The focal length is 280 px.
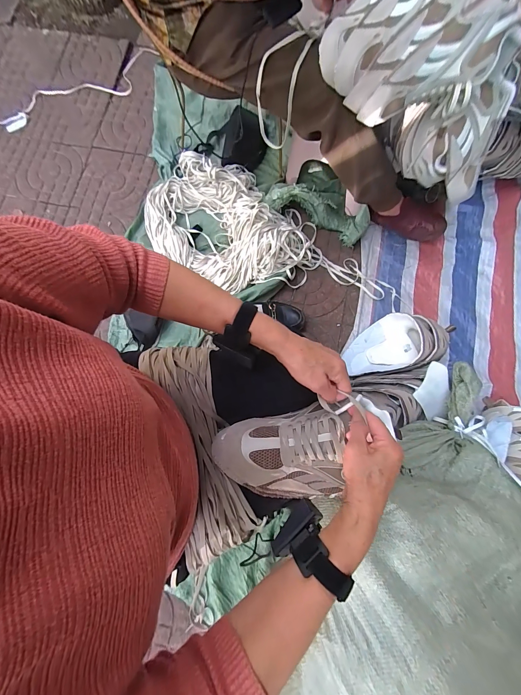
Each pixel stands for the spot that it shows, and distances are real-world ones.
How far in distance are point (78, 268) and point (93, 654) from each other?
281 millimetres

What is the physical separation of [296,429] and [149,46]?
148.7 centimetres

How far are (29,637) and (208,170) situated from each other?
102.8 cm

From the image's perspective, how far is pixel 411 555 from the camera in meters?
0.40

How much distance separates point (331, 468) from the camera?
385 millimetres

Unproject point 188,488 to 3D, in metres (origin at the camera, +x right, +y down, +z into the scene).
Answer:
(-0.085, 0.171, 0.336)

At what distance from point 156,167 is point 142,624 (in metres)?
1.16

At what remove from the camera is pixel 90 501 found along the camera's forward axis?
20.0 cm

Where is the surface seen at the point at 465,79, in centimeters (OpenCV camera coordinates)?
(33.4, -43.2, 45.0)

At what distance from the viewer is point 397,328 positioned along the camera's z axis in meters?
0.79

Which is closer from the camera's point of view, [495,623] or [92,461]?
[92,461]

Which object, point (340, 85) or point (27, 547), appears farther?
point (340, 85)

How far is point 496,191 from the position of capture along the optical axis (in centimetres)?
86.0

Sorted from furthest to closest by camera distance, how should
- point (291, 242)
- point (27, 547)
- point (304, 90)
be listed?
point (291, 242), point (304, 90), point (27, 547)

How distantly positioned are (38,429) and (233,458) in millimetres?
263

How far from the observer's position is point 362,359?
0.79 meters

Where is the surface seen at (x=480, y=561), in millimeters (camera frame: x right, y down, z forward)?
(321, 314, 393)

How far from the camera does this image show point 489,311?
793 millimetres

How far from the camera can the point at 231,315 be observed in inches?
13.65

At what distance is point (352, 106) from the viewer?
532 mm

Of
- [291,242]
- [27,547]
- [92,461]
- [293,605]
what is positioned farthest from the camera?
[291,242]

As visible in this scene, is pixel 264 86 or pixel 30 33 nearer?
pixel 264 86

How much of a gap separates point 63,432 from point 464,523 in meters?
0.55
